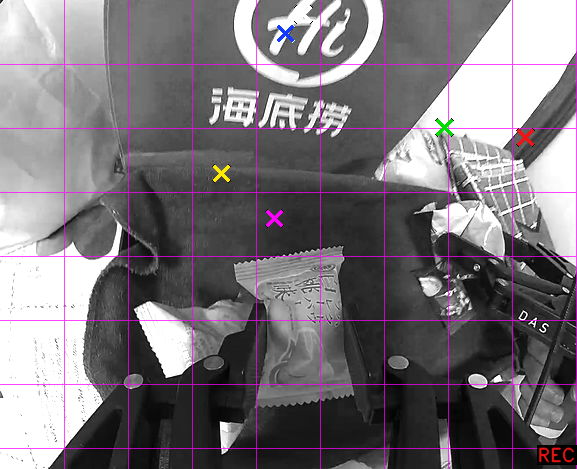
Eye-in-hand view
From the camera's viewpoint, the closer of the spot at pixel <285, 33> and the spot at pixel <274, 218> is the spot at pixel <285, 33>.
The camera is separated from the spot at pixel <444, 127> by 14.8 inches.
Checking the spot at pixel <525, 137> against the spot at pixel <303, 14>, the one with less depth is the spot at pixel <303, 14>.
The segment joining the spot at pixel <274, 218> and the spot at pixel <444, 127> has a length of 14.0 inches.
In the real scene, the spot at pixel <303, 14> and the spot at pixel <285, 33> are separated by 0.6 inches, point to point.
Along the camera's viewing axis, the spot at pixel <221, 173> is 7.7 inches out.
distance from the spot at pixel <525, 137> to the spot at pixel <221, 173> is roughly 24.8 inches
